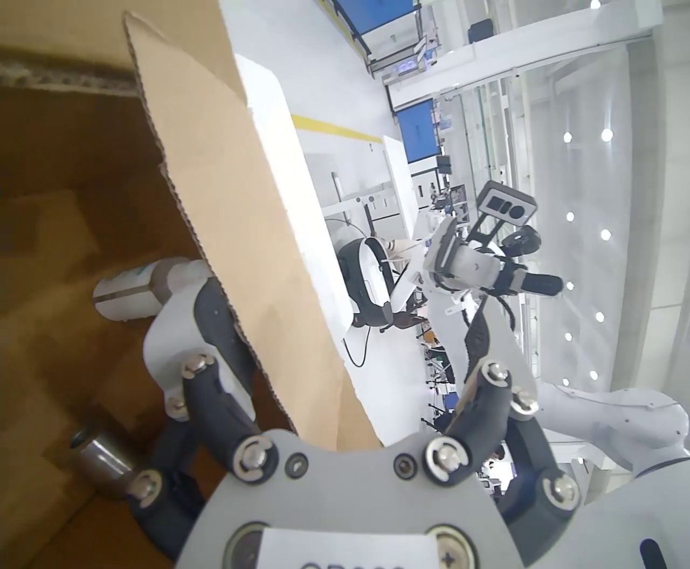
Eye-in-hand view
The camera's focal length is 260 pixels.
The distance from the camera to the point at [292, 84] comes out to 6.3 ft.
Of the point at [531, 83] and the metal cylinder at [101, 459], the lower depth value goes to the metal cylinder at [101, 459].
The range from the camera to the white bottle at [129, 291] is 0.6 ft.
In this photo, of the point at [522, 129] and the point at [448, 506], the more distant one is the point at [522, 129].
